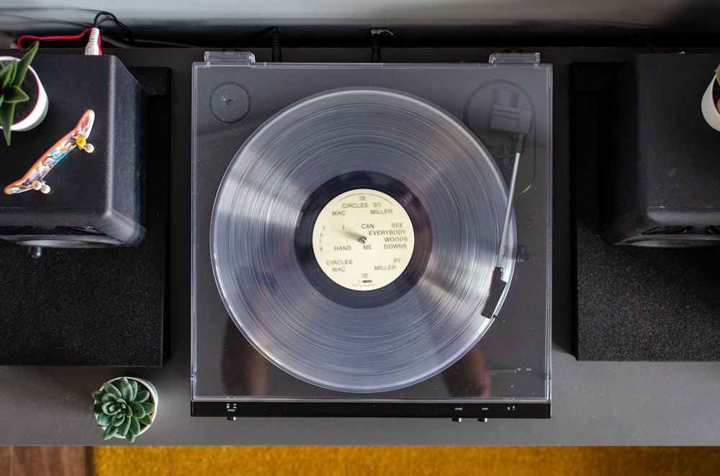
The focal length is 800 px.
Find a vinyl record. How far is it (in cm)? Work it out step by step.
Position in the image: (385, 260)
Endpoints: (331, 387), (389, 90)
Apparent size = √((389 − 331)² + (387 − 90)²) = 303 px
Physical size ≈ 29.7 cm
Distance = focal length × physical size / apparent size = 800 × 29.7 / 303 = 78.4 cm
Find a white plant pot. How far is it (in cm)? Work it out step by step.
Position in the image: (152, 397)
Endpoints: (138, 377), (145, 431)
Apparent size = √((145 − 138)² + (431 − 377)²) = 54 px
Physical size ≈ 5.6 cm
Distance = focal length × physical size / apparent size = 800 × 5.6 / 54 = 83.0 cm
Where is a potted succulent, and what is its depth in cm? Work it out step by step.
Position in the image: (125, 407)
Endpoints: (98, 425), (154, 387)
Apparent size = √((154 − 98)² + (425 − 387)²) = 68 px
Physical size ≈ 6.8 cm
Distance = focal length × physical size / apparent size = 800 × 6.8 / 68 = 80.0 cm
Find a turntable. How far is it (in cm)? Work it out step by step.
Position in the image: (370, 239)
Endpoints: (194, 236), (549, 242)
Apparent size = √((549 − 194)² + (242 − 236)²) = 355 px
Physical size ≈ 34.9 cm
Distance = focal length × physical size / apparent size = 800 × 34.9 / 355 = 78.6 cm
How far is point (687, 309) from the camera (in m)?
0.83
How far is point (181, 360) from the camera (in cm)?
84.8
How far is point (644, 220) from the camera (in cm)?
73.9
